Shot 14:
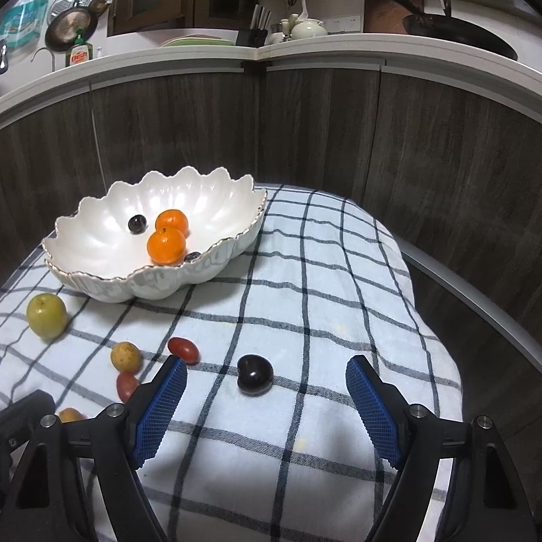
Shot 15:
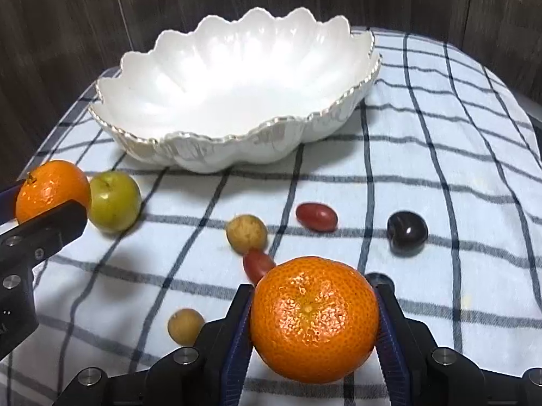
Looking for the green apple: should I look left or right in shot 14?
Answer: Left.
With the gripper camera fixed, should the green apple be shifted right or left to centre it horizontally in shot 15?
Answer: Right.
